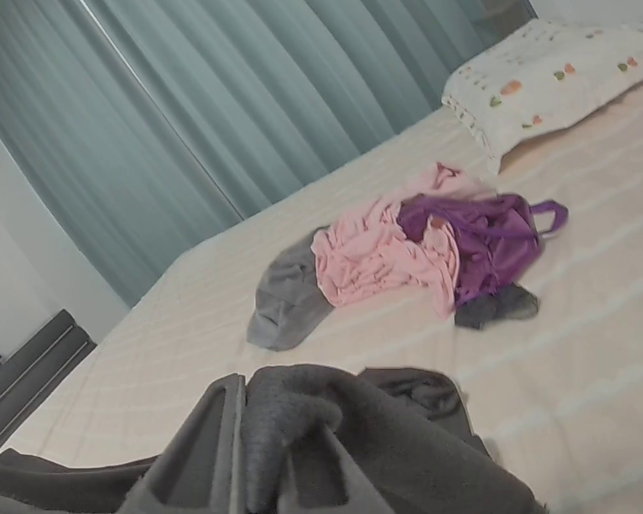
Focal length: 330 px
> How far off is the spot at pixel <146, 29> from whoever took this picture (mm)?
Estimated at 1346 millimeters.
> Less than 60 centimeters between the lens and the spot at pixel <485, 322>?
Yes.
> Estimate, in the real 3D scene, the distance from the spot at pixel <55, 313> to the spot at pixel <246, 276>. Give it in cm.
approx 238.9 centimeters
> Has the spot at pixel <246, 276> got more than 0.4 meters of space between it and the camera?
Yes.
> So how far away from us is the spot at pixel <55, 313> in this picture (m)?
The spot at pixel <55, 313> sits about 2.214 meters away.
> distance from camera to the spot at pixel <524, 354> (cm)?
31.7 centimeters.
